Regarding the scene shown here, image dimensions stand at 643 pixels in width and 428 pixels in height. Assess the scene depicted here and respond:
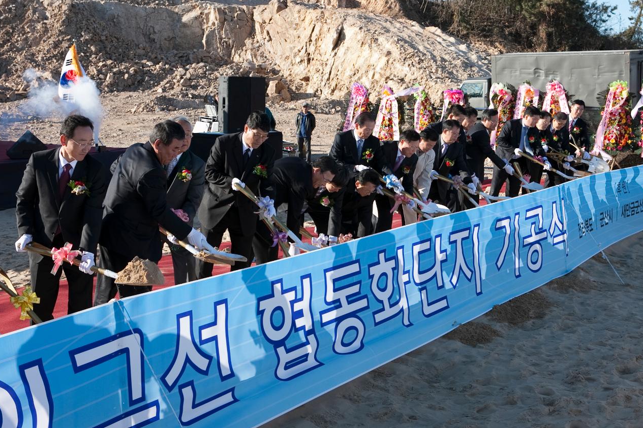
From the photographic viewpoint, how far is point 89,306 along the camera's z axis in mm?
4236

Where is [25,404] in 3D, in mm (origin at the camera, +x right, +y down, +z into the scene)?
(-1112, 719, 2402)

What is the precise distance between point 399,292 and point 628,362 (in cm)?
168

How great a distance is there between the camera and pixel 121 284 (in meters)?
3.89

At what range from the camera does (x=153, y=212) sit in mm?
3897

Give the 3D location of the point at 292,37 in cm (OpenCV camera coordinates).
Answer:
(-145, -868, 3147)

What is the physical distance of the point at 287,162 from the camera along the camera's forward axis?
509 cm

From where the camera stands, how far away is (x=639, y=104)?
12.1 meters

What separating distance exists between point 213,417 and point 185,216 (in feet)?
6.73

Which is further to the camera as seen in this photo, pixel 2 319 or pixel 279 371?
pixel 2 319

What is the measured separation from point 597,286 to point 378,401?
11.1 feet

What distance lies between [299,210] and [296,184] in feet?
0.77

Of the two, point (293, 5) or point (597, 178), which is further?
point (293, 5)

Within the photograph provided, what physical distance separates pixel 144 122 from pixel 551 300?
19.3 metres

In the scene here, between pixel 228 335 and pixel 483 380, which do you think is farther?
pixel 483 380

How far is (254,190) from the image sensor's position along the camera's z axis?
4.96m

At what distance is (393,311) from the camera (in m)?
4.20

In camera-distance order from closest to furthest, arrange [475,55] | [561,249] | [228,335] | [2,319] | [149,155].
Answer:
1. [228,335]
2. [149,155]
3. [2,319]
4. [561,249]
5. [475,55]

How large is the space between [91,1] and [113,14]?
1354 mm

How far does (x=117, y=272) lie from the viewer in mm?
4068

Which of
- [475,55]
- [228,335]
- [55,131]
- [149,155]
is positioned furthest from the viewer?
[475,55]

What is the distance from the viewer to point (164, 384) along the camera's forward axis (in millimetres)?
2875

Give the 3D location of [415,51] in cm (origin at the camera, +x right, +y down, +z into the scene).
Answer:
(403, -698, 2745)
